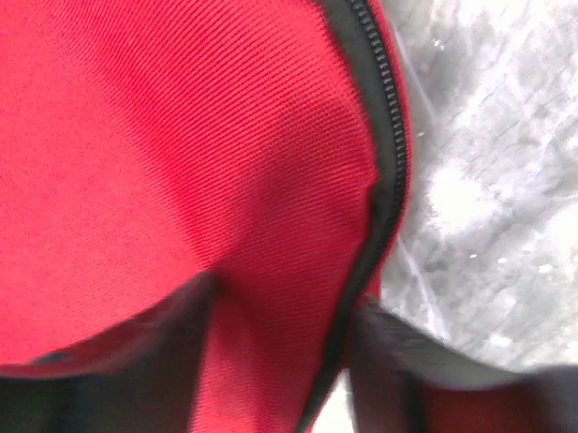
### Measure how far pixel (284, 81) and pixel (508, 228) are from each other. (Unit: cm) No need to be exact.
About 10 cm.

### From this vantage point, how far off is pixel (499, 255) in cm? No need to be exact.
About 16 cm.

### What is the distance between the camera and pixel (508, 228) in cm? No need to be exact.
About 15 cm.

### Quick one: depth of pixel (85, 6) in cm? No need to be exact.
About 14 cm.

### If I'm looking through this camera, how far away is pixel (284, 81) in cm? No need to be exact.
About 13 cm.

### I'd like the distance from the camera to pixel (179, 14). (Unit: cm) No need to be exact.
About 13 cm.

